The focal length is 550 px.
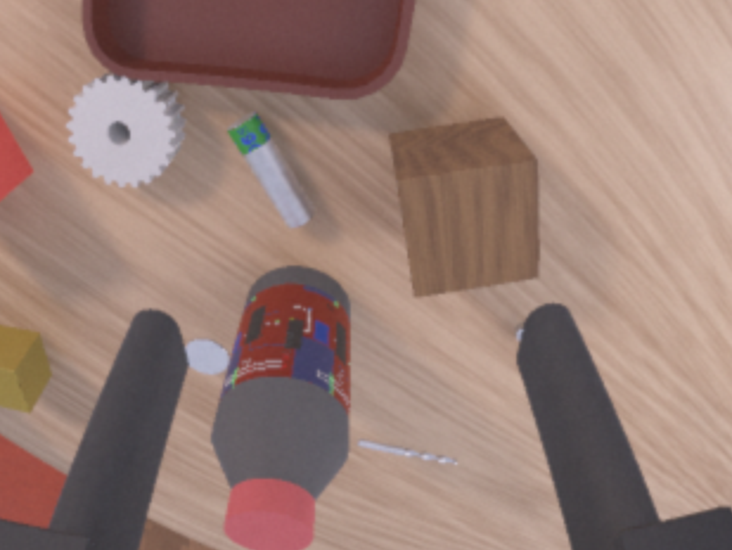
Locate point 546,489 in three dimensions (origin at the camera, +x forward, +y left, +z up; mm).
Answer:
(368, -131, -157)

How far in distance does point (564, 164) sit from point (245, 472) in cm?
18.1

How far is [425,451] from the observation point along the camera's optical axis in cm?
33.6

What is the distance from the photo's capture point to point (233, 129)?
0.21m

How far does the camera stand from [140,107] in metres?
0.20

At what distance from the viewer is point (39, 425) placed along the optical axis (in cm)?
32.9

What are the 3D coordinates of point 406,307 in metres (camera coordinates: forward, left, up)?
(0.272, -0.020, -0.016)

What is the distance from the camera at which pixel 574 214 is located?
245 mm

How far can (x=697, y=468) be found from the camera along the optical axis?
372 millimetres

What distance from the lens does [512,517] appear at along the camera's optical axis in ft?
1.27

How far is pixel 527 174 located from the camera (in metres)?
0.18
